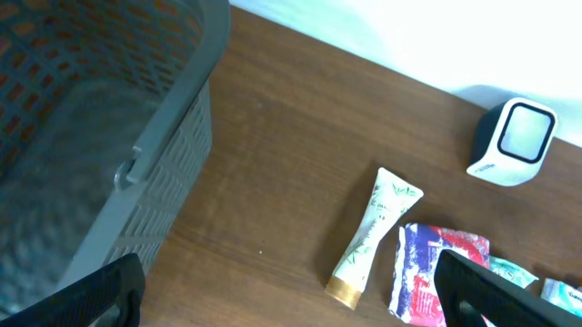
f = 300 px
Input: How far does the grey basket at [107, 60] sit to either side of the jaws?
Output: Left by 25.7 centimeters
Input: What's the remaining forward stroke to the grey basket?
Output: 36.1 centimeters
Input: In the camera's picture, would you move the gripper up or down to point at the grey basket?
Output: Up
